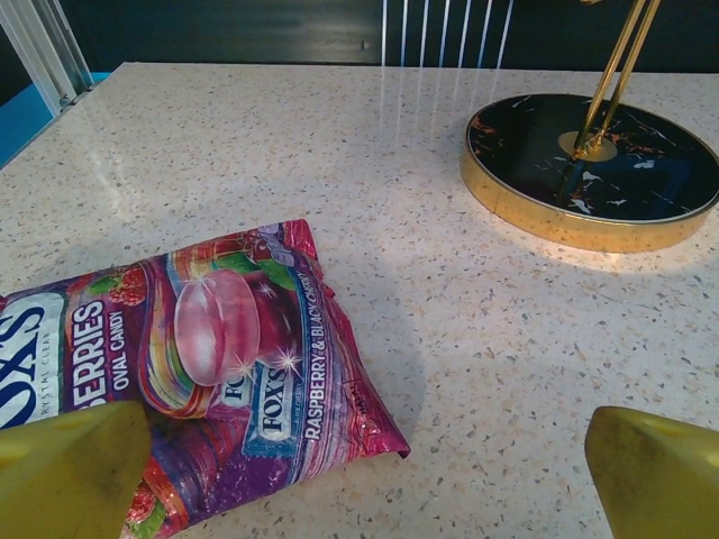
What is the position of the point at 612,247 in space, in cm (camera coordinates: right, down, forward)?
(13.8, -1.2, 23.6)

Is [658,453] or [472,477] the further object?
[472,477]

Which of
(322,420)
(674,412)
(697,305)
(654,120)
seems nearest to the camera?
(322,420)

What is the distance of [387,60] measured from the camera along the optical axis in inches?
16.71

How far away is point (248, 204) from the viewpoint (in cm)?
27.2

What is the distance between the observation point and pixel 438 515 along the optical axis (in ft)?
0.492

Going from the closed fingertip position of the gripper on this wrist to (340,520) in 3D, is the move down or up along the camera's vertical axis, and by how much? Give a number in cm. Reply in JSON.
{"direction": "down", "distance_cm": 5.2}

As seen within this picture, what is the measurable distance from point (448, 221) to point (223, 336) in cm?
15.0

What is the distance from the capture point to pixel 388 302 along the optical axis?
0.217 m

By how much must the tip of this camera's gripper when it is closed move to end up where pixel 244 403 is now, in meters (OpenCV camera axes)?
(-0.041, 0.012, 0.057)

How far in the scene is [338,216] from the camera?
0.864ft

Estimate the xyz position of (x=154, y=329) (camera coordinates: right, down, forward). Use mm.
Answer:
(-78, 23, 165)

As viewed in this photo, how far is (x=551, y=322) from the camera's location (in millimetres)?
207

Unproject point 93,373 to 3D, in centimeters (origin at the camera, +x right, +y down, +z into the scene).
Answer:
(-9.4, 3.7, 15.3)

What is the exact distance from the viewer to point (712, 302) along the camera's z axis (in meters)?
0.214

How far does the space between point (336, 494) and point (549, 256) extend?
164 millimetres

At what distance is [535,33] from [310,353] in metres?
0.389

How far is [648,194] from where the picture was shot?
0.796ft

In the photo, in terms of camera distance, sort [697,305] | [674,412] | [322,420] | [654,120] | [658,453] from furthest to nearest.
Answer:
[654,120]
[697,305]
[674,412]
[322,420]
[658,453]

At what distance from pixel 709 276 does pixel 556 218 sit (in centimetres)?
8.3

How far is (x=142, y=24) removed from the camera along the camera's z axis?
0.417 metres

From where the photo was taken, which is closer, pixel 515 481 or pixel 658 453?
pixel 658 453

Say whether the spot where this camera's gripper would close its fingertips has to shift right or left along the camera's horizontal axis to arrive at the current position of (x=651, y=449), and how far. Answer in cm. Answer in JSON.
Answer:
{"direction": "right", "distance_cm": 4.9}

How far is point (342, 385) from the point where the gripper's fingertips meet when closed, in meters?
0.067

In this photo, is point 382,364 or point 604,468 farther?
point 382,364

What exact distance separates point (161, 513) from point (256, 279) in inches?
3.53

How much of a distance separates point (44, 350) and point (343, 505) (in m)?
0.124
